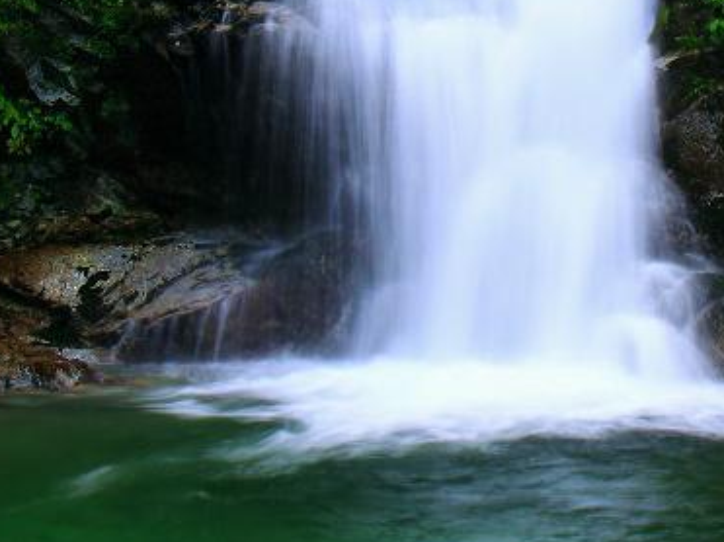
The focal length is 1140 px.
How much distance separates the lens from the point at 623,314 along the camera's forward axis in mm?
6853

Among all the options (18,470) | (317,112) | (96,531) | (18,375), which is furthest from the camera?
(317,112)

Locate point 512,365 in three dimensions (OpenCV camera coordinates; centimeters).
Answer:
(91, 56, 686)

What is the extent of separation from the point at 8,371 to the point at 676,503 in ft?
13.0

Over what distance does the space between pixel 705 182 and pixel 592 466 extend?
2.95 metres

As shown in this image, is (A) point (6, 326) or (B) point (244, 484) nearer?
(B) point (244, 484)

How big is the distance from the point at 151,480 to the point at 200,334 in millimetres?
2582

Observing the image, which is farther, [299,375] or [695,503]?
[299,375]

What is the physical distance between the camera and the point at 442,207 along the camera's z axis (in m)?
7.70

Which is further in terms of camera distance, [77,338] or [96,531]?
[77,338]

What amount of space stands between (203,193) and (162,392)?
204 cm

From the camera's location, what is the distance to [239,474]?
15.9 ft

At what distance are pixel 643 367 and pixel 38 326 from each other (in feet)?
12.2

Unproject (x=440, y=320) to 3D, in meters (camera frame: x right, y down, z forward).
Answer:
(0.50, 0.31, 7.29)

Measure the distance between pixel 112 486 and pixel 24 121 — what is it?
3815 millimetres

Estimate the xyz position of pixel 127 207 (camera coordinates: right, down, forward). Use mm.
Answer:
(-1613, -455, 8137)

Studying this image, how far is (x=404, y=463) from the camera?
16.2 feet

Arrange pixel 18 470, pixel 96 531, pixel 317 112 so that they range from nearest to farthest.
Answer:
pixel 96 531, pixel 18 470, pixel 317 112

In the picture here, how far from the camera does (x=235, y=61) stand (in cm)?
793

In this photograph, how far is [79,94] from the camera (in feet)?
26.2

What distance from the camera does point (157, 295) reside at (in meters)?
7.58

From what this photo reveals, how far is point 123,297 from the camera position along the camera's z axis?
24.8ft

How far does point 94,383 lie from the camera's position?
6.78 meters
